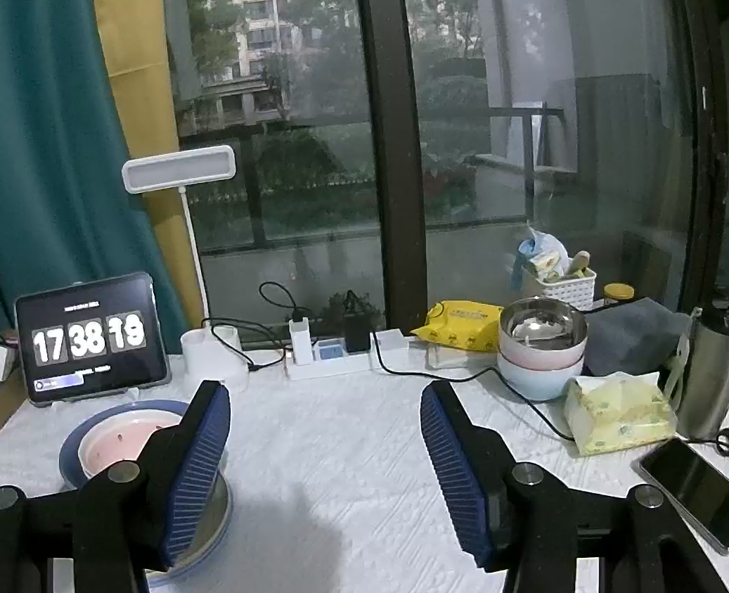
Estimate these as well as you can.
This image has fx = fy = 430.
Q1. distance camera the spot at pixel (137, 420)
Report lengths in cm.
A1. 39.6

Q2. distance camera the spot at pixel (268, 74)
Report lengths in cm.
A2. 66.9

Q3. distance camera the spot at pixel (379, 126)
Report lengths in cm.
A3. 68.7

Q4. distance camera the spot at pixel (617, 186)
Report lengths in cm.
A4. 85.2

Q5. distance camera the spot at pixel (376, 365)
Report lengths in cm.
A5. 65.1

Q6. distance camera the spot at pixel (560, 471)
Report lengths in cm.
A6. 41.1

